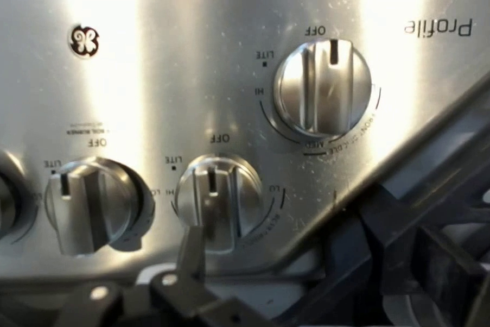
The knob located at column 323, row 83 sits 15.9cm from the camera.
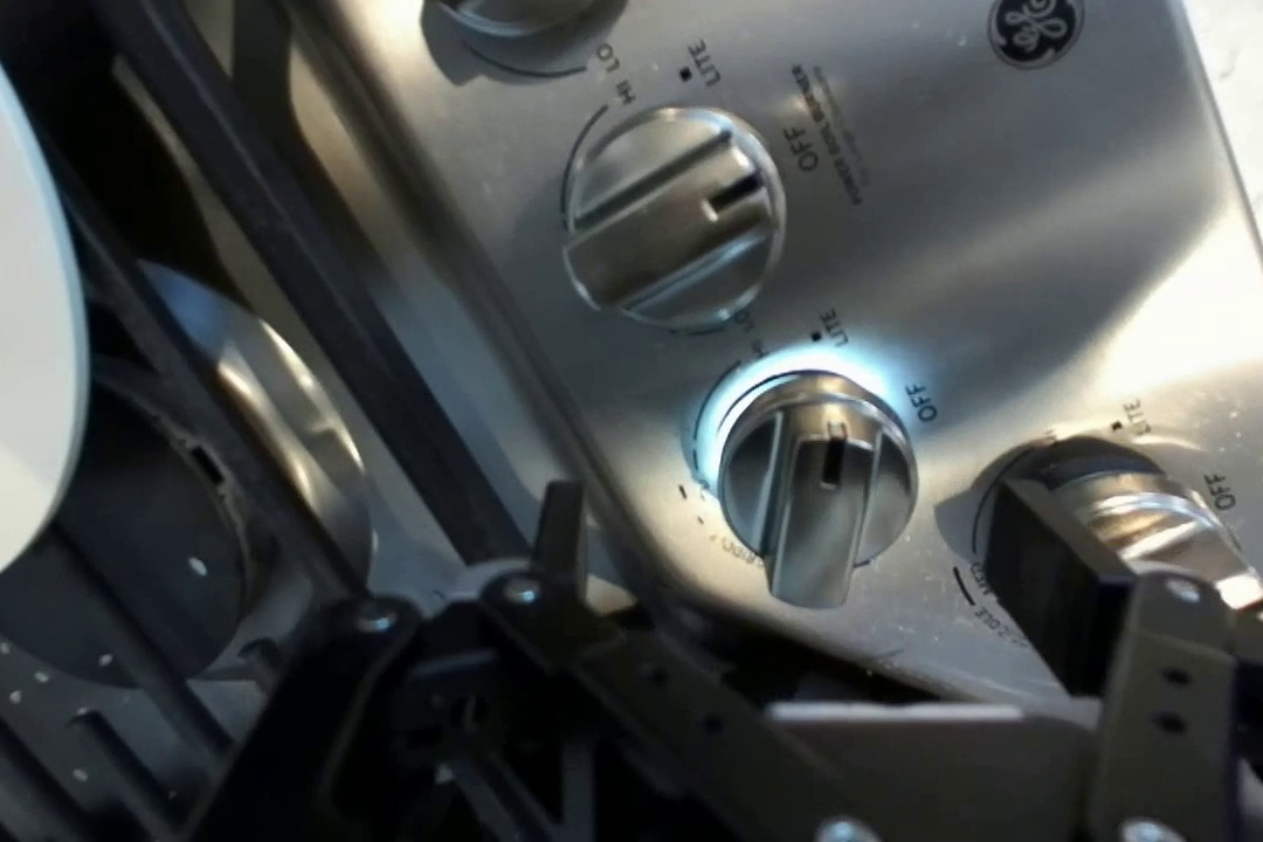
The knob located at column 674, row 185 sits 14.8cm from the camera.
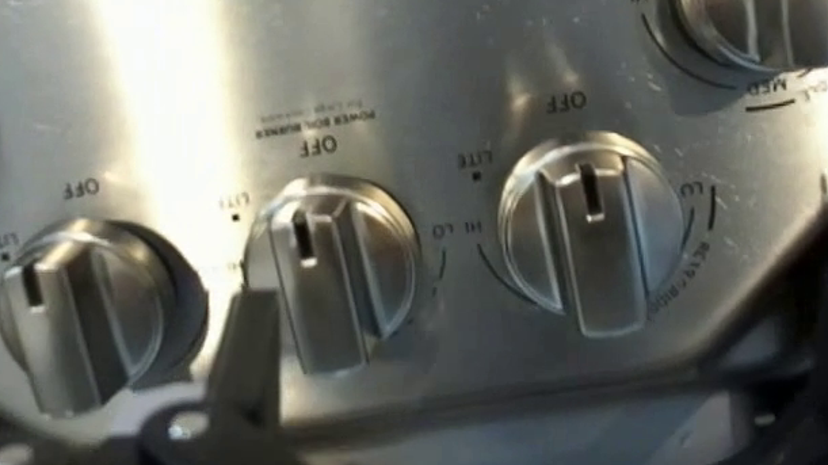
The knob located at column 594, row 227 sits 21.5cm from the camera.
